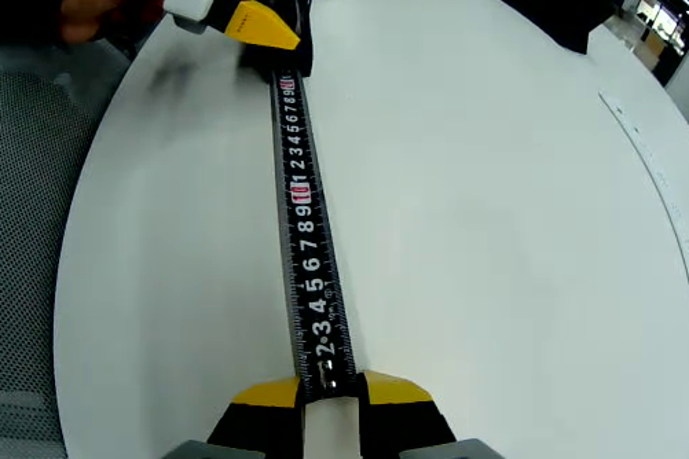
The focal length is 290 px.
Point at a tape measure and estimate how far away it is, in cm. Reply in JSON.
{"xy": [316, 312], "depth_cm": 12.4}
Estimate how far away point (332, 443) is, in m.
0.112
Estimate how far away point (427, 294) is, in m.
0.137
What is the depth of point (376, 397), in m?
0.084
